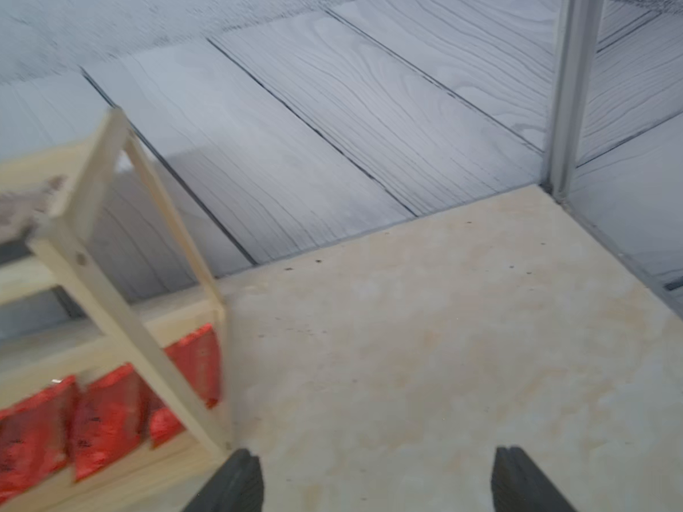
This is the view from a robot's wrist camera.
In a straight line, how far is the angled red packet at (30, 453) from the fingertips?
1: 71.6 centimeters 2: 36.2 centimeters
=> 2
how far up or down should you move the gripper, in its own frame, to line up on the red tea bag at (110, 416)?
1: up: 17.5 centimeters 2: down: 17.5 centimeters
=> 2
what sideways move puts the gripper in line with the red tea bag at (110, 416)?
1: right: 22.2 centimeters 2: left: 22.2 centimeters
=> 2
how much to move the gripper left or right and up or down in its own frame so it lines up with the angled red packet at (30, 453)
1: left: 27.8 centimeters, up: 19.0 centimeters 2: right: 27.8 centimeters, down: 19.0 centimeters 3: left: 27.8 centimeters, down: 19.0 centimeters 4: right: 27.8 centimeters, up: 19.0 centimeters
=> 3
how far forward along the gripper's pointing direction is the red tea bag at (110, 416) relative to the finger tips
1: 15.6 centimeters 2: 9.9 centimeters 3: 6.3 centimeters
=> 1
